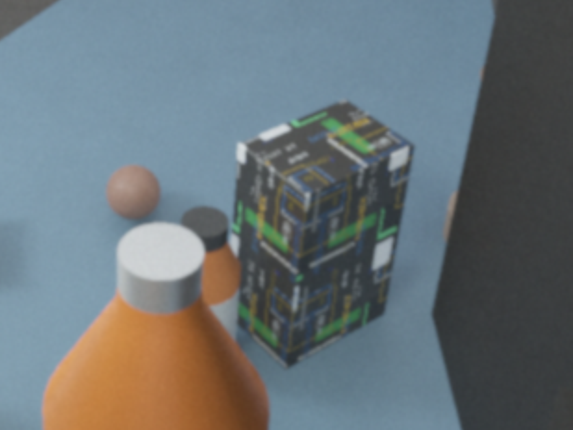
range to the ball seen at (134, 191) (cm)	86.5
viewer distance to the point at (267, 212) (cm)	73.0
the point at (381, 145) range from camera (cm)	73.8
farther from viewpoint the point at (373, 260) vs the point at (38, 177)	point at (38, 177)
distance from camera to the point at (319, 50) (cm)	111.8
